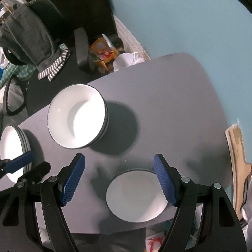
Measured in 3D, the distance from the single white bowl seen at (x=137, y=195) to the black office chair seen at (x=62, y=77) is 623 mm.
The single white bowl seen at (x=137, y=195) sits 177 mm from the camera.
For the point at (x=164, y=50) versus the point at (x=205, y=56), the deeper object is the point at (x=164, y=50).
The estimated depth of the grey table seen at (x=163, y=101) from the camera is 245 mm.
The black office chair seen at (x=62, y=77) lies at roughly 530 mm from the camera.
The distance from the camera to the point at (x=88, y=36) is 748 mm.
